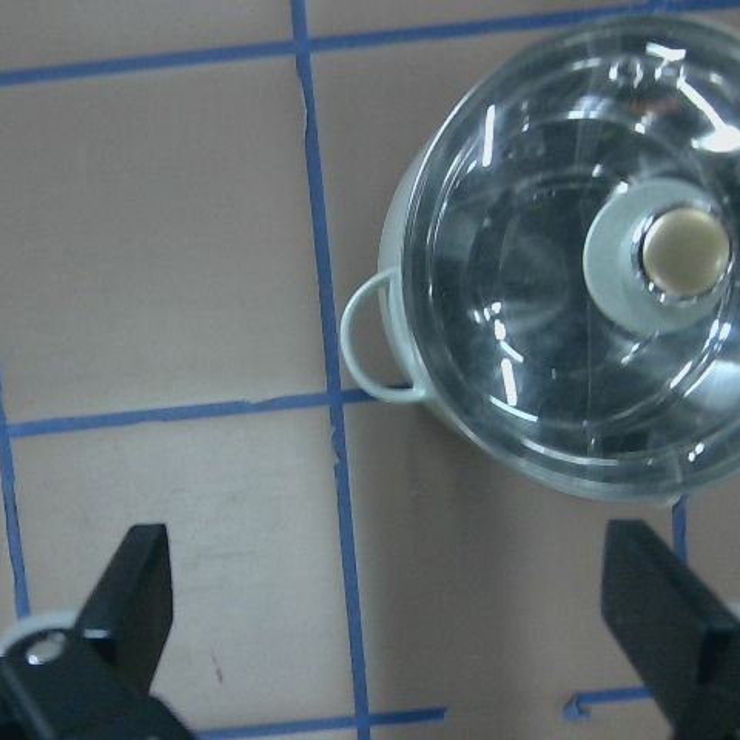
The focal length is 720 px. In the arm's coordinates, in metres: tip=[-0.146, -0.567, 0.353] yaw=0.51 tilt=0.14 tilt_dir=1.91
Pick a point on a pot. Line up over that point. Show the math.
Pot: at (592, 284)
Spot straight below the gripper: (350, 386)
Offset right in the image ≈ 0.112 m
Offset up in the image ≈ 0.062 m
Image right, in the arm's axes = (cos(yaw), sin(yaw)) = (cos(0.51), sin(0.51)) = (0.873, 0.488)
Image up, in the arm's axes = (-sin(yaw), cos(yaw)) = (-0.488, 0.873)
Move = offset right × image right + offset up × image up = 0.112 × (0.873, 0.488) + 0.062 × (-0.488, 0.873) = (0.068, 0.109) m
Target = tip + move = (-0.146, -0.567) + (0.068, 0.109) = (-0.078, -0.458) m
Length of the move = √(0.068² + 0.109²) = 0.128 m
Already lined up (within 0.02 m)? 0.128 ≥ 0.02, so no
